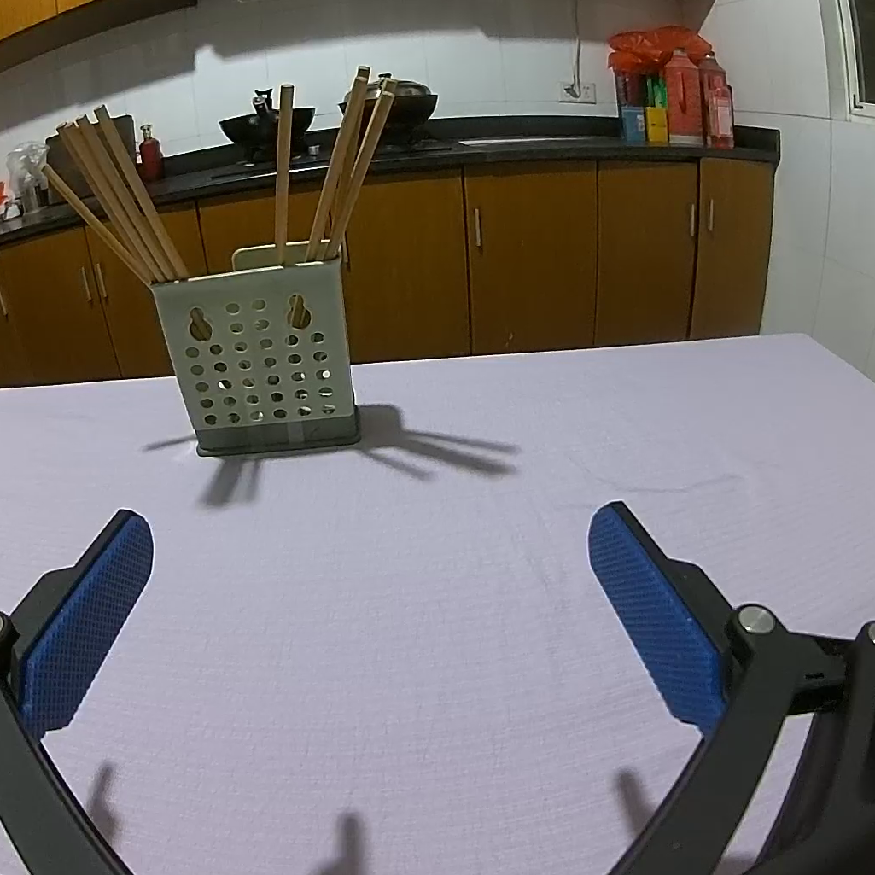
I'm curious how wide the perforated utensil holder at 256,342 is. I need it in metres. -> About 0.131 m, judging by the image.
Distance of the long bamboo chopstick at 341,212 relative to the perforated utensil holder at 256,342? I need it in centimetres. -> Around 11.0 cm.
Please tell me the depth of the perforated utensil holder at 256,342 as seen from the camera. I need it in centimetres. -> The depth is 36.6 cm.
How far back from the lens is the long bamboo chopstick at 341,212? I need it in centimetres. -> It's about 32.7 cm away.
